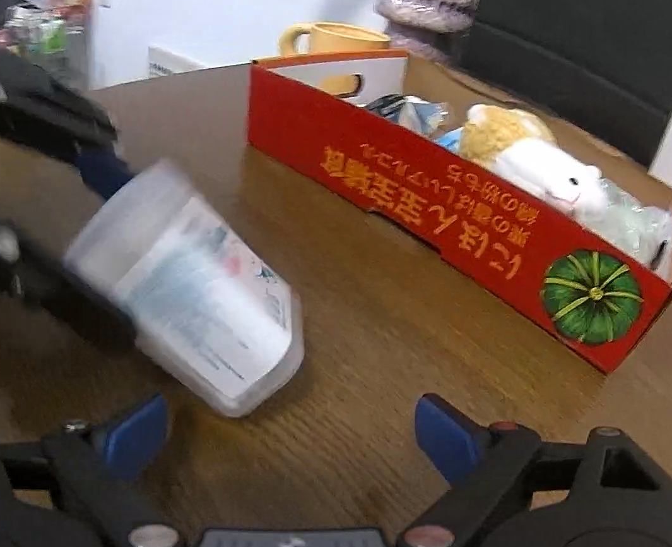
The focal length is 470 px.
distance from camera to the brown wooden bench @ 388,339 in m? Return JSON.
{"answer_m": 0.234}
Find the red cardboard box and give the pixel. Return JSON.
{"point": [426, 193]}
Can you tell how far pixel 565,302 is from the camera in m? Return JSON.
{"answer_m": 0.245}
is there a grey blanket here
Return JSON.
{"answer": false}
